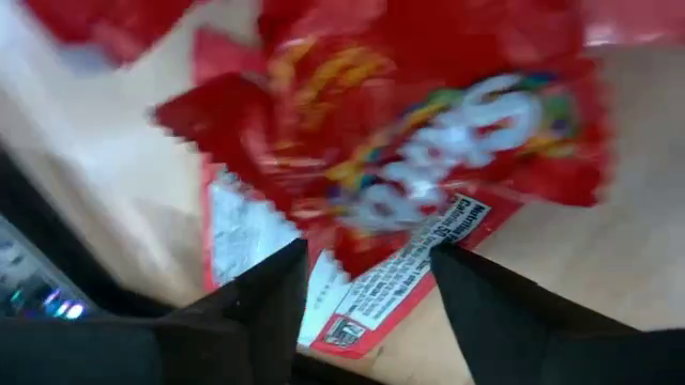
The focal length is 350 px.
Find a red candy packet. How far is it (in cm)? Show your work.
Pixel: (426, 101)
Endpoints: (186, 138), (606, 138)
Span in the image = 606 - 186 = 420 px
True span ~ 9.0 cm
Distance = focal length * true span / span in the image = 350 * 9.0 / 420 = 7.5 cm
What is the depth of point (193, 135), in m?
0.082
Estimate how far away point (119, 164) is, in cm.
11.3
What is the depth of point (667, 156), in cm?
6.2
